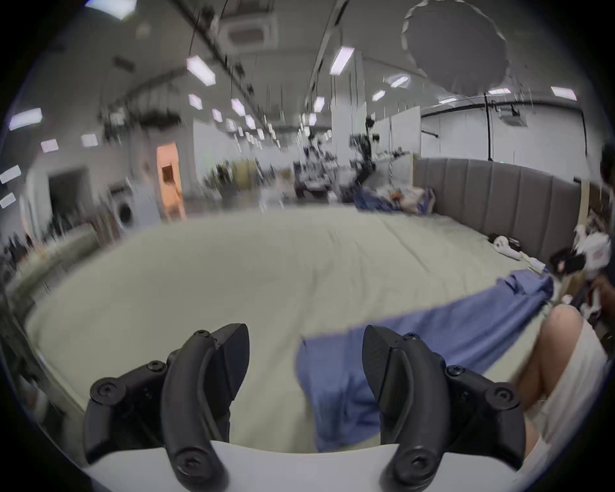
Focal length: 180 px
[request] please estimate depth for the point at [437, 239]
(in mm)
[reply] 615 mm.
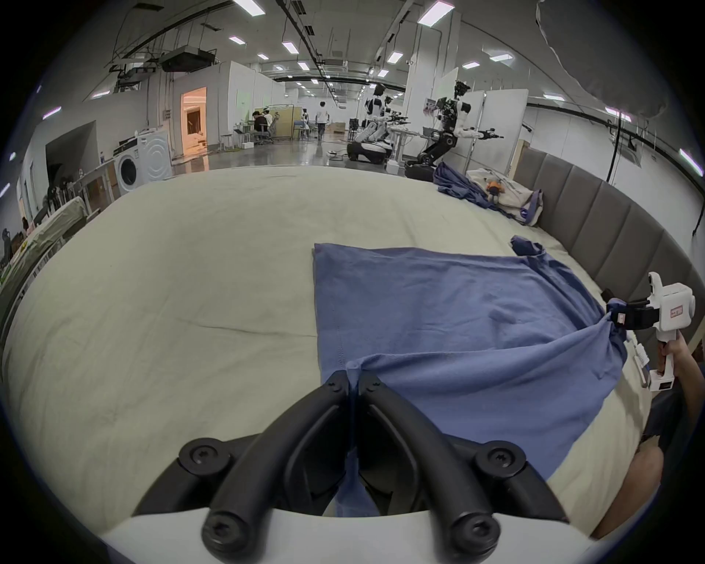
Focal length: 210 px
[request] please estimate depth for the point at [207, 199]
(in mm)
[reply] 415 mm.
